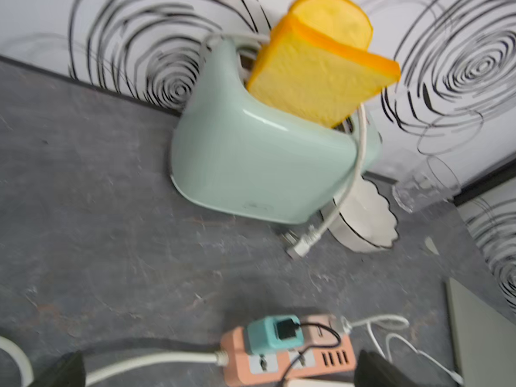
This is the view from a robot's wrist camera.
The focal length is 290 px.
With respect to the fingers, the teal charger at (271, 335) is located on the right.
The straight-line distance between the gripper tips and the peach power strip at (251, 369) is 8.7 inches.
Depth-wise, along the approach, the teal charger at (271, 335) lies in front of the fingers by 4.7 inches.
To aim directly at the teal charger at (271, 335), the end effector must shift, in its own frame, down.
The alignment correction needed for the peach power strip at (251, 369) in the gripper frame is 1.3 inches to the right and 7.1 inches down.
